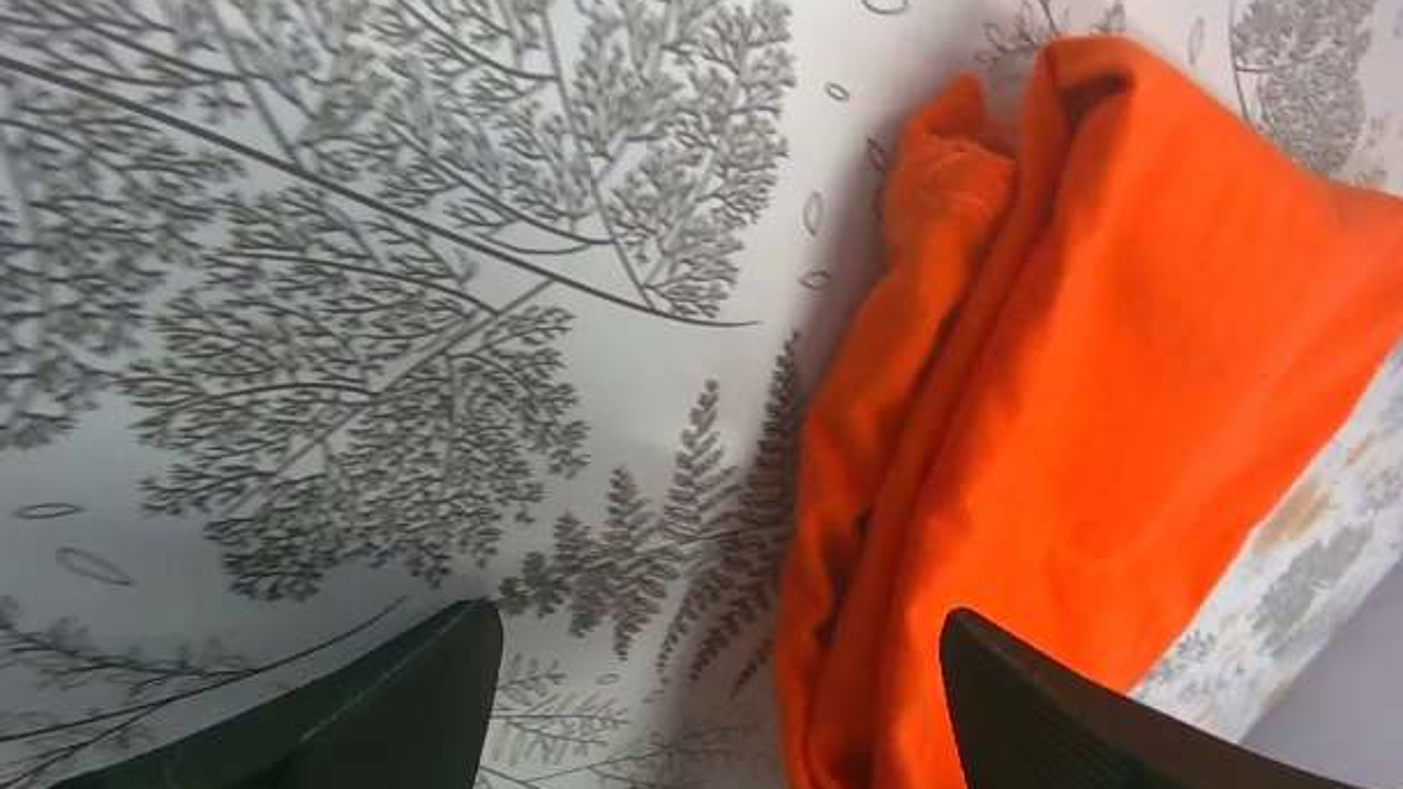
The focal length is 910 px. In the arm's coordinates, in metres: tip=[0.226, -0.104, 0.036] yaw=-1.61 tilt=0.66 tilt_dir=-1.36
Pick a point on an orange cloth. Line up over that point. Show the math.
Orange cloth: pixel (1124, 319)
Spot straight below the gripper: (635, 541)
Offset right in the image ≈ 0.102 m
Offset up in the image ≈ 0.022 m
Image right, in the arm's axes = (cos(yaw), sin(yaw)) = (cos(-1.61), sin(-1.61)) = (-0.039, -0.999)
Image up, in the arm's axes = (-sin(yaw), cos(yaw)) = (0.999, -0.039)
Move = offset right × image right + offset up × image up = 0.102 × (-0.039, -0.999) + 0.022 × (0.999, -0.039) = (0.018, -0.103) m
Target = tip + move = (0.226, -0.104) + (0.018, -0.103) = (0.244, -0.207) m
Length of the move = √(0.018² + (-0.103)²) = 0.105 m
Lined up already (within 0.02 m)? 0.105 ≥ 0.02, so no
